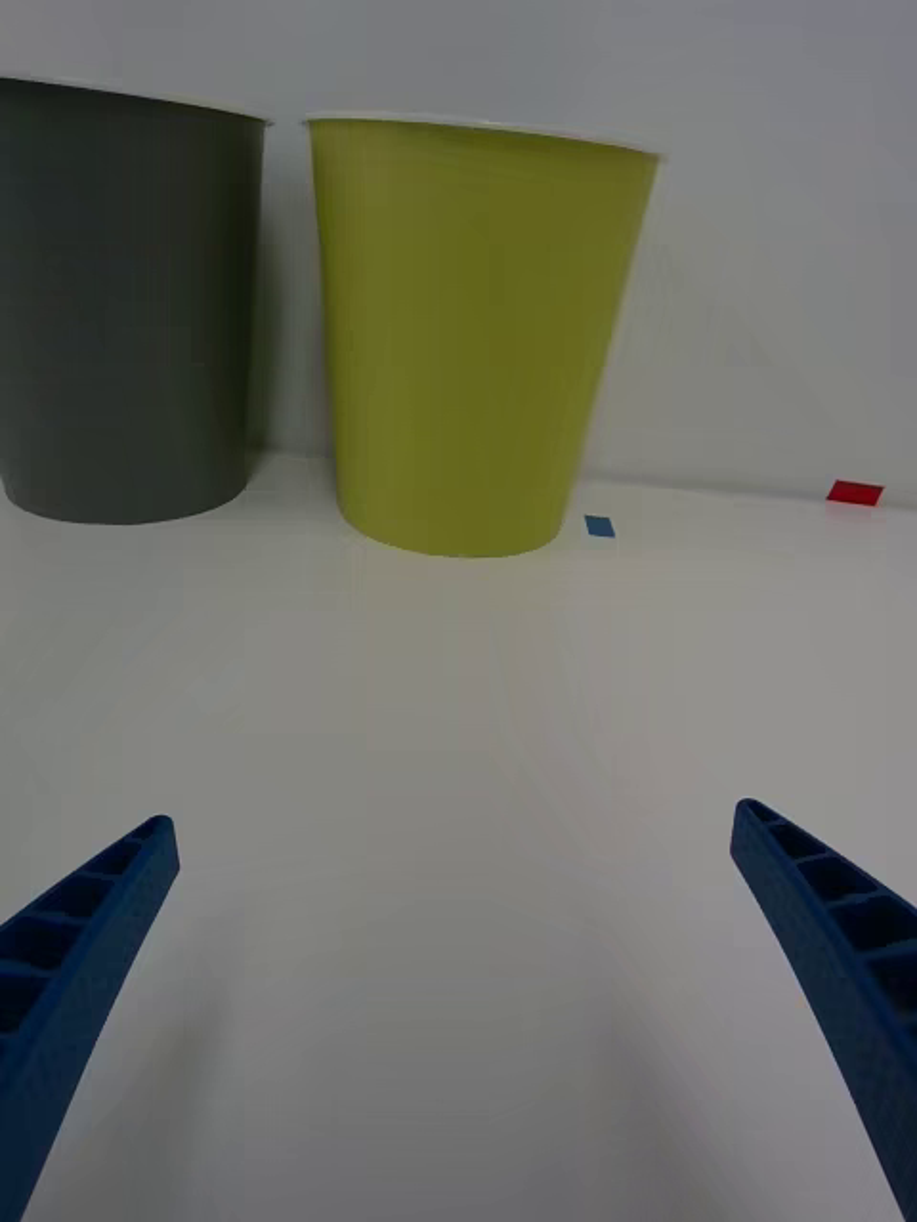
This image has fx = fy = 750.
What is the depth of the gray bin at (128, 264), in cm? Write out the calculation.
True size ≈ 22.7 cm
Opposite edges: (110, 522), (133, 97)
Apparent size = √((133 − 110)² + (522 − 97)²) = 426 px
Depth = focal length × true size ÷ apparent size = 750 × 22.7 ÷ 426 = 40.0 cm
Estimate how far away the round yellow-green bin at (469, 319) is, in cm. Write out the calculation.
True size ≈ 22.4 cm
Opposite edges: (444, 552), (485, 128)
Apparent size = √((485 − 444)² + (552 − 128)²) = 426 px
Depth = focal length × true size ÷ apparent size = 750 × 22.4 ÷ 426 = 39.4 cm
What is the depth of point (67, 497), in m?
0.452
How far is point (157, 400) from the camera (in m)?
0.436
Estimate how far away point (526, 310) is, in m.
0.392
